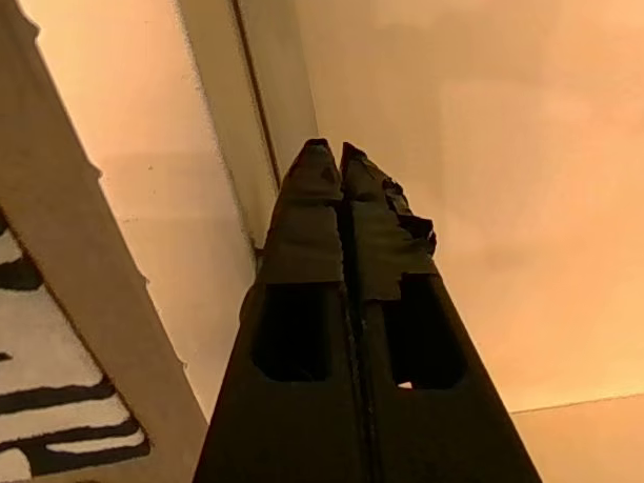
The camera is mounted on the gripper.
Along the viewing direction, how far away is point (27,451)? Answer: 77.0 cm
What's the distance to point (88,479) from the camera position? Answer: 83.6 cm
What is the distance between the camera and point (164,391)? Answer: 76.0 cm
